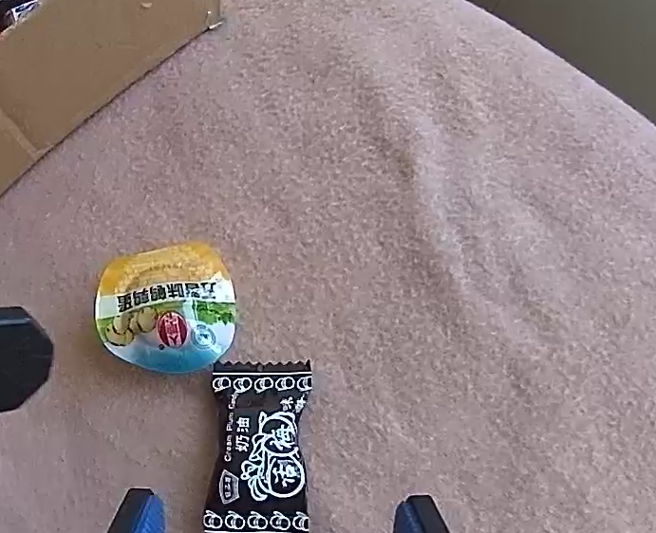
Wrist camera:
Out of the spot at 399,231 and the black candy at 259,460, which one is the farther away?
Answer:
spot at 399,231
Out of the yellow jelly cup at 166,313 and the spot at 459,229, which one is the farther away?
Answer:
spot at 459,229
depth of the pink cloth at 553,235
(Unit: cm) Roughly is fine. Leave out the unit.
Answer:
18
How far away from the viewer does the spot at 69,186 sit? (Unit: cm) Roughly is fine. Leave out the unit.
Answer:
20
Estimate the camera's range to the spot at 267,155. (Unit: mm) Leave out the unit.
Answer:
198
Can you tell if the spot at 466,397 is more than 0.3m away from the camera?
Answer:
No.
